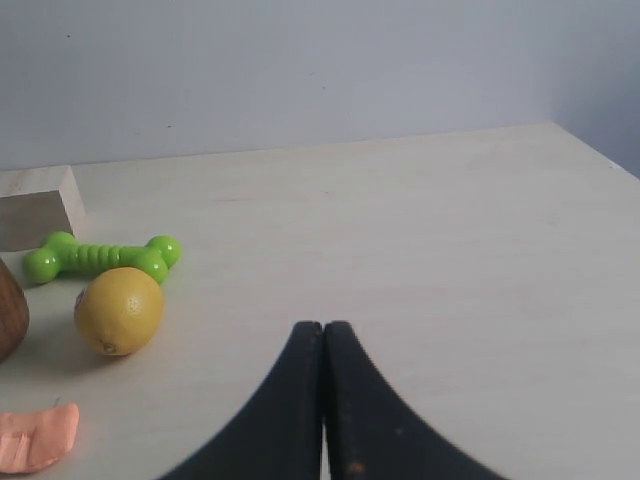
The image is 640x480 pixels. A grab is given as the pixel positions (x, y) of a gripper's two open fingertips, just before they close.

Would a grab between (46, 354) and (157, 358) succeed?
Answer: No

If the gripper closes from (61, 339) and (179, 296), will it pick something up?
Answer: Yes

